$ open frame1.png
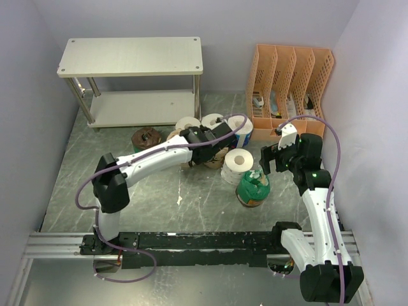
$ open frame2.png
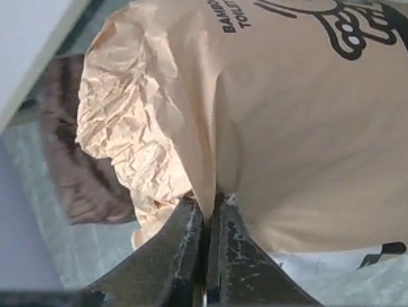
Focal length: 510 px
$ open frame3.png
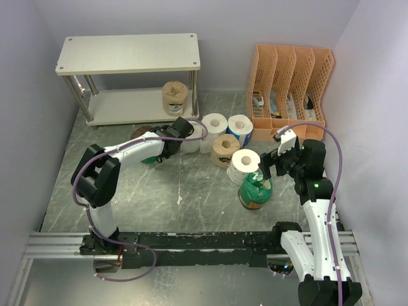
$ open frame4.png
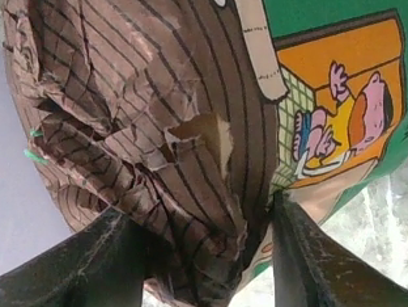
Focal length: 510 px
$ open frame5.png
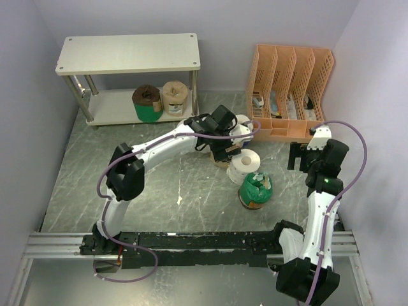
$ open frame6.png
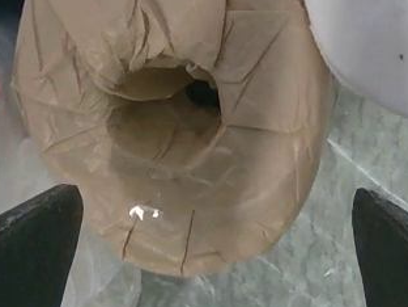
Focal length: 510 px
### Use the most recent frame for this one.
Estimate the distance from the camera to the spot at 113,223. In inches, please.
6.6 inches.

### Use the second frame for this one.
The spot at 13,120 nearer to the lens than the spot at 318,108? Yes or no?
No.

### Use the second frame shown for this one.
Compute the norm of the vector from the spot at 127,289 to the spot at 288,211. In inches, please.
3.5 inches.

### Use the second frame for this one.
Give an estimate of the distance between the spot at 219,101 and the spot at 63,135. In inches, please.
6.9 inches.

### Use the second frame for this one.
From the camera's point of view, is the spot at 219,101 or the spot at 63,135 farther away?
The spot at 63,135.

